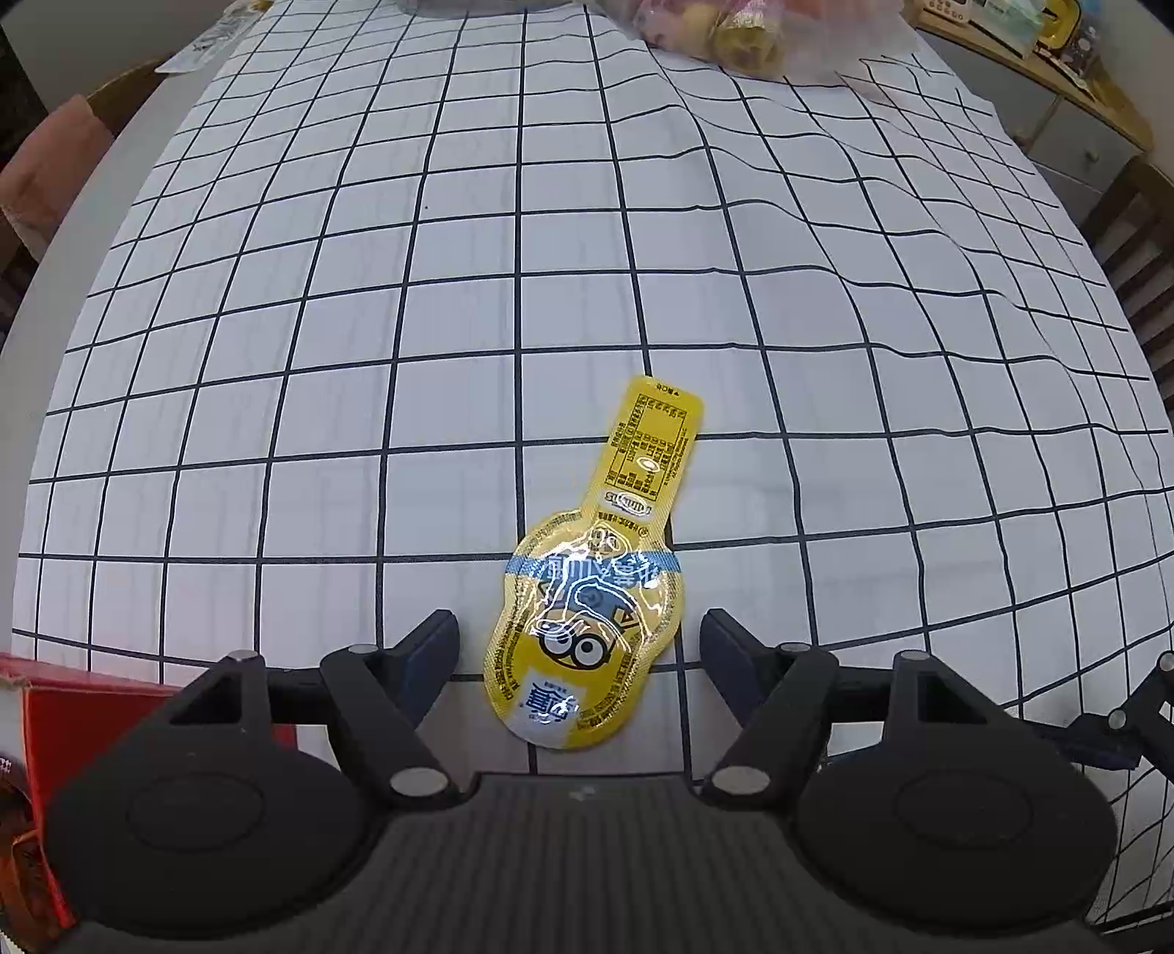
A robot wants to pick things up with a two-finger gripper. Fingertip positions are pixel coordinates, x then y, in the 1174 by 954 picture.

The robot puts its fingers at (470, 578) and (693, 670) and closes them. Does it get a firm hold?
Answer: Yes

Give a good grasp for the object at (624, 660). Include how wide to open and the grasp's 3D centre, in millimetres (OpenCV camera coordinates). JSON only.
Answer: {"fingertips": [[466, 529], [734, 606]], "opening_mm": 87, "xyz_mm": [6, 25, 166]}

